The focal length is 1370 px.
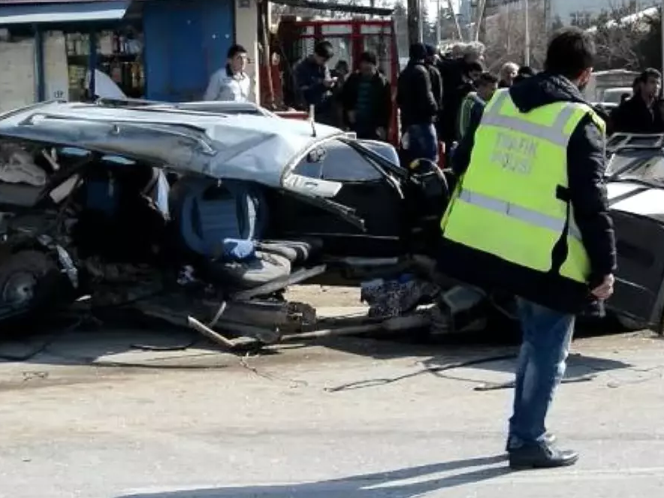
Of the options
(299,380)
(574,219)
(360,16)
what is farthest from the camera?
(360,16)

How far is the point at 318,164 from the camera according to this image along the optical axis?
9712mm

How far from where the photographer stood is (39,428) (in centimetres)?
693

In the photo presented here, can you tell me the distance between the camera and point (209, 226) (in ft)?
30.8

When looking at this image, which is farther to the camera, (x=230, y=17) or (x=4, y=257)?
(x=230, y=17)

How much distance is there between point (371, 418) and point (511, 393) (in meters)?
0.97

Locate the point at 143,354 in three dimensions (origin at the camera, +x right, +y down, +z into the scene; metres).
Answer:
(-1.23, 0.68, 8.90)

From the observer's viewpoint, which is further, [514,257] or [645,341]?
[645,341]

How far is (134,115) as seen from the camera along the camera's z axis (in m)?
9.37

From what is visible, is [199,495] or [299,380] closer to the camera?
[199,495]

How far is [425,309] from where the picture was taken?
919cm

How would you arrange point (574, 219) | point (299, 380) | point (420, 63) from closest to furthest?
point (574, 219), point (299, 380), point (420, 63)

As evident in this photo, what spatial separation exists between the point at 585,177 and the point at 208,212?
14.3 ft

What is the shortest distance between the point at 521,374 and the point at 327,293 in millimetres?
5805

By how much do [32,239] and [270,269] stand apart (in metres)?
1.65

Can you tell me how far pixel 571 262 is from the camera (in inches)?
218

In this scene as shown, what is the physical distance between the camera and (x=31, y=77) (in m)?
16.0

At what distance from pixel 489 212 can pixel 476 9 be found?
1727 inches

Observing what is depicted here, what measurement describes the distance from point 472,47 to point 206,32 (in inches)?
123

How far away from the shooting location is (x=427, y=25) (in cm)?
6842

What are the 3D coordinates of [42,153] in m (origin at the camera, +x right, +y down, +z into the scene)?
(-2.03, -0.67, 9.54)

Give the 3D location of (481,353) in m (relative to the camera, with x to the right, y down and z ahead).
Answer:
(0.96, 0.67, 8.88)

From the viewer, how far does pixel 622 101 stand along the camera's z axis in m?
14.1
